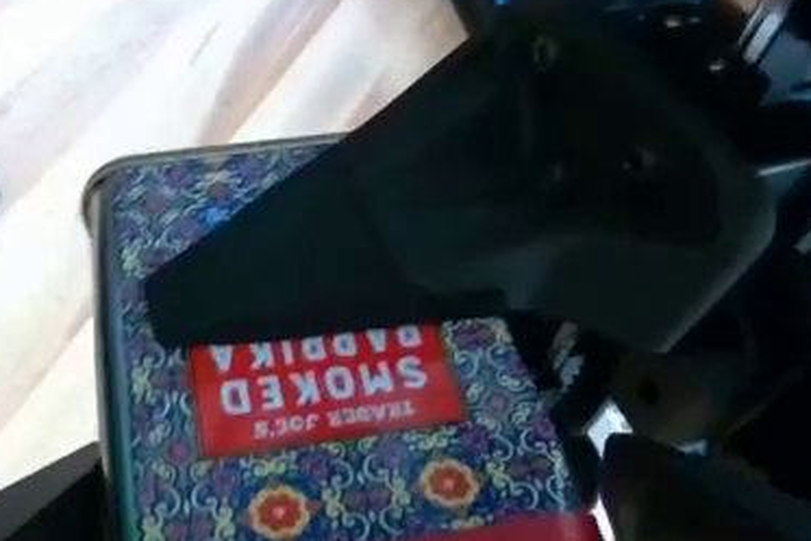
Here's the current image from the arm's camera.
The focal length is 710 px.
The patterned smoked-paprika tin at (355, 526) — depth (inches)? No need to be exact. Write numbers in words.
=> three inches
